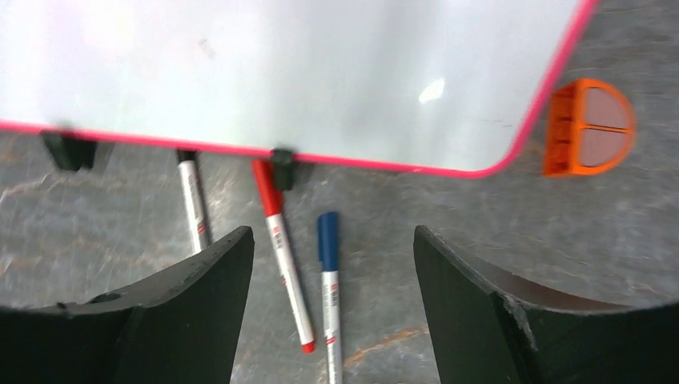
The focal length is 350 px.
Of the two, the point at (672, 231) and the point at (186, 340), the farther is the point at (672, 231).
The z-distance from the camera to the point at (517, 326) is 6 centimeters.
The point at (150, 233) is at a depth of 25 centimeters.
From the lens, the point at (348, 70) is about 19 centimeters away.
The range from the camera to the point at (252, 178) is 25 centimeters.
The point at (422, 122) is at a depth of 20 centimeters.
